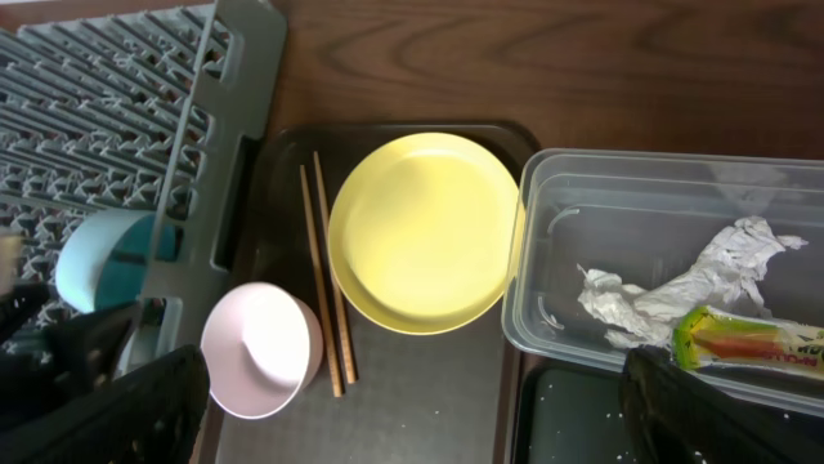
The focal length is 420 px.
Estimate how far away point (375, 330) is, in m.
0.393
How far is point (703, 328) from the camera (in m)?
0.283
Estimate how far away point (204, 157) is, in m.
0.418
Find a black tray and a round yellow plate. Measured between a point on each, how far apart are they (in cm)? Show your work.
Black tray: at (416, 413), depth ≈ 36.6 cm
Round yellow plate: at (421, 221), depth ≈ 40.0 cm
Offset across the image ≈ 16.9 cm
Depth offset = 40.0 − 36.6 = 3.4 cm
Straight-line distance = √(offset across the image² + depth offset²) = √(16.9² + 3.4²) = 17.2 cm
